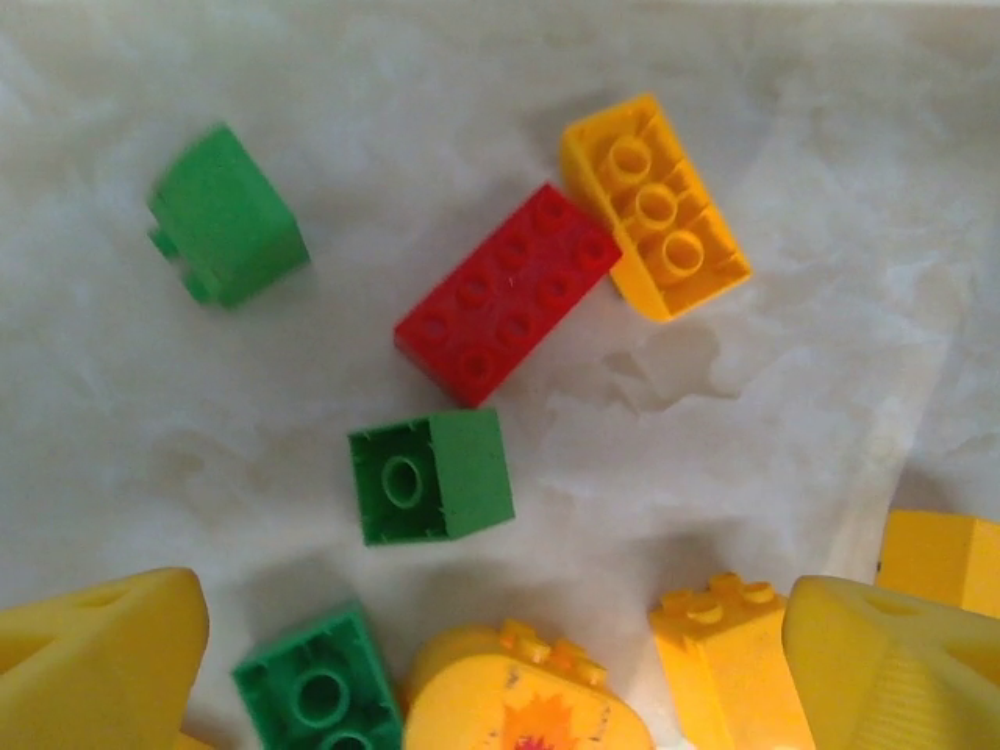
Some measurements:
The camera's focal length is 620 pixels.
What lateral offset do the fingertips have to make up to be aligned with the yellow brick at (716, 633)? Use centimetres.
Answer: Right by 5.7 centimetres.
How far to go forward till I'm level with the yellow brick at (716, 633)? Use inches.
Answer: 1.7 inches.
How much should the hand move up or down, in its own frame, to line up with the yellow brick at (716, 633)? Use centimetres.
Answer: Down by 5.4 centimetres.
